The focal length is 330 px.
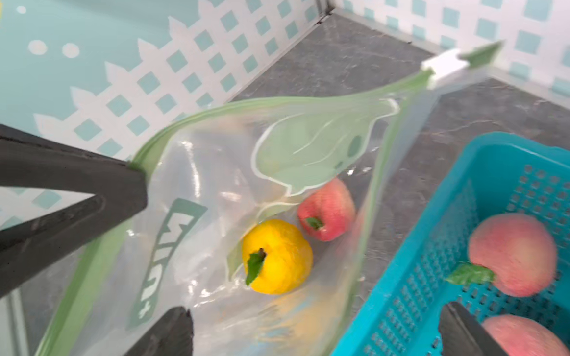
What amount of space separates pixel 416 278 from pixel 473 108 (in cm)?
27.3

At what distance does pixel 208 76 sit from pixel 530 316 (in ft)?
1.971

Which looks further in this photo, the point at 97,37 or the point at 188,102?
the point at 188,102

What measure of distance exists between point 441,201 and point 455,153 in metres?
0.163

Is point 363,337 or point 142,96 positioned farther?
point 142,96

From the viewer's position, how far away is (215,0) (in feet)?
1.887

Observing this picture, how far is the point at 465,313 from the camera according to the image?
8.8cm

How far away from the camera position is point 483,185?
0.322m

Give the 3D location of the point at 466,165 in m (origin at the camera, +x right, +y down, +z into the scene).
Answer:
(0.172, -0.012, 0.296)

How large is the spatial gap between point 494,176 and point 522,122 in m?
0.150

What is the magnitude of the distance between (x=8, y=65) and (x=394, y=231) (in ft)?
1.791

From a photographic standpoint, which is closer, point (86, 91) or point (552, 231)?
point (552, 231)

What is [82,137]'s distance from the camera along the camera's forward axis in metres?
0.571

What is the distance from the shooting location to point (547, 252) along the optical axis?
0.279 m

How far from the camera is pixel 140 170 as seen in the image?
0.143 m

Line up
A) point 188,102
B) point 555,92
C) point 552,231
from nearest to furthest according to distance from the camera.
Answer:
point 552,231 → point 555,92 → point 188,102

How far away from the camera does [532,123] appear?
15.72 inches

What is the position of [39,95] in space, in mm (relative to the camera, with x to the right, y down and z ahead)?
(-353, -115, 503)

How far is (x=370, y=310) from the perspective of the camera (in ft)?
0.880

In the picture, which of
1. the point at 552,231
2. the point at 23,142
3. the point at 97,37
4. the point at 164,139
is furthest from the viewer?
the point at 97,37

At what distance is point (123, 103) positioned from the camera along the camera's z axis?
58.0 centimetres

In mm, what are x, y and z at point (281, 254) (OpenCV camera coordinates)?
(-2, 68, 328)

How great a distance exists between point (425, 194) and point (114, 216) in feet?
1.186
